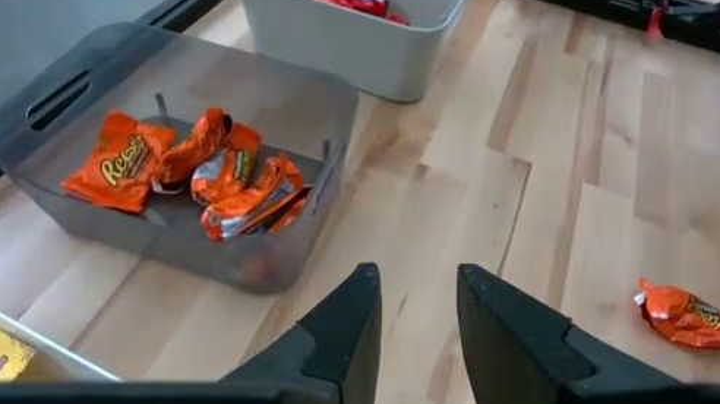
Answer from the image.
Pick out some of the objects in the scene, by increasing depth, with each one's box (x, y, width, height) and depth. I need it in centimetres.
orange candy package: [259, 186, 51, 47], 32.0 cm
orange candy package: [61, 111, 116, 103], 32.6 cm
orange candy package: [200, 155, 104, 87], 32.7 cm
orange candy package: [152, 108, 81, 87], 33.8 cm
orange candy package: [192, 123, 70, 83], 34.3 cm

